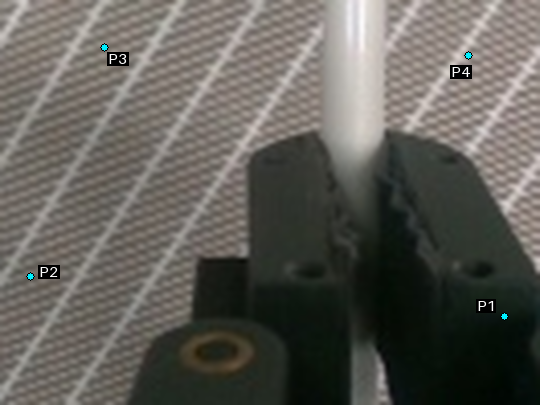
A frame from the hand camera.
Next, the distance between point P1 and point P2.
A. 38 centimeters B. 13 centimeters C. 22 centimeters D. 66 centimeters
B. 13 centimeters
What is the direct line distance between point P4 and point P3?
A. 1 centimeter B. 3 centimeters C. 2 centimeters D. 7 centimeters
D. 7 centimeters
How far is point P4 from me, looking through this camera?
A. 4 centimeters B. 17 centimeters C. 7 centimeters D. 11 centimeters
B. 17 centimeters
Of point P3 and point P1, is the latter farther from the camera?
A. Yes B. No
B. No
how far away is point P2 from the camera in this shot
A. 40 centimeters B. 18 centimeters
B. 18 centimeters
